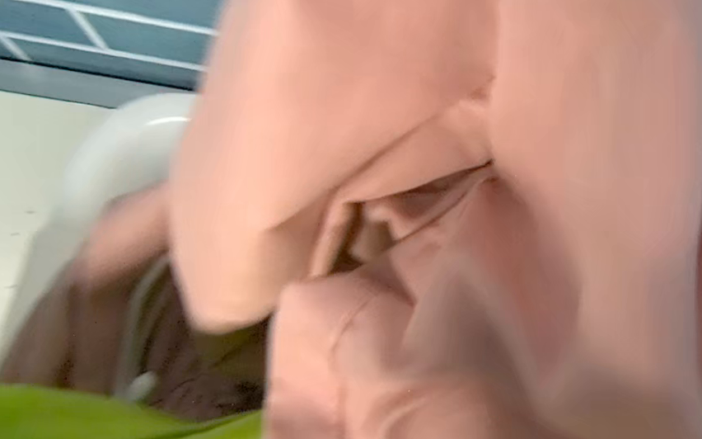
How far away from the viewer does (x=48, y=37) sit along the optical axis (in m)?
0.40

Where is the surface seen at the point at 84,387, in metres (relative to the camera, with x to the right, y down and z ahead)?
(-0.089, 0.056, 0.230)

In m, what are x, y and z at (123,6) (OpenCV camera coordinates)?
(-0.117, -0.108, 0.347)

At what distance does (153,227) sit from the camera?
236 mm

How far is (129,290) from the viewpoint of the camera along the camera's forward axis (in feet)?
0.80

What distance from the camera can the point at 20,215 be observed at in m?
0.38

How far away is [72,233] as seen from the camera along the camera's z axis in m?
0.25

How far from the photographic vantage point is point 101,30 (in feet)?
1.24

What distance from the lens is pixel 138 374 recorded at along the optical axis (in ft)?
0.79

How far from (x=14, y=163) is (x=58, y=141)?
0.03 metres

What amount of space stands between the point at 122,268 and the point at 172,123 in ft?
0.20

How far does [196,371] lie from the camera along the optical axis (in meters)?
0.24

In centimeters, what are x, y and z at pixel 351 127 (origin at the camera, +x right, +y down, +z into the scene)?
(0.1, -1.9, 12.9)

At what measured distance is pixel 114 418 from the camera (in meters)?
0.19
